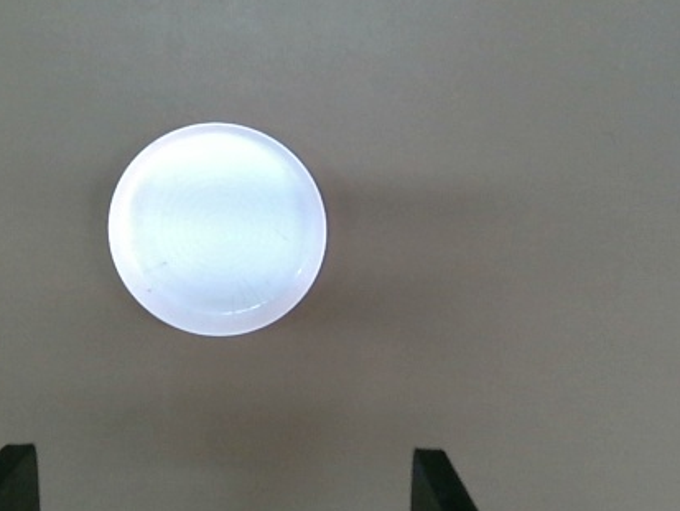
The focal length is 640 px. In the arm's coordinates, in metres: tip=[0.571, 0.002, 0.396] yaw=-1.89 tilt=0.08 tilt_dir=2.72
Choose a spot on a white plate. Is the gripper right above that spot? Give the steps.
White plate: at (219, 220)
Going straight down, the gripper lands at: (258, 212)
Offset right in the picture ≈ -0.034 m
Offset up in the picture ≈ -0.006 m
Picture right, in the arm's axes = (cos(yaw), sin(yaw)) = (cos(-1.89), sin(-1.89)) = (-0.314, -0.949)
Picture up, in the arm's axes = (-sin(yaw), cos(yaw)) = (0.949, -0.314)
Move = offset right × picture right + offset up × picture up = -0.034 × (-0.314, -0.949) + (-0.006) × (0.949, -0.314) = (0.005, 0.034) m
Goal = tip + move = (0.571, 0.002) + (0.005, 0.034) = (0.576, 0.036) m
Length of the move = √(0.005² + 0.034²) = 0.034 m
Lined up (within 0.02 m)? 0.034 ≥ 0.02, so no
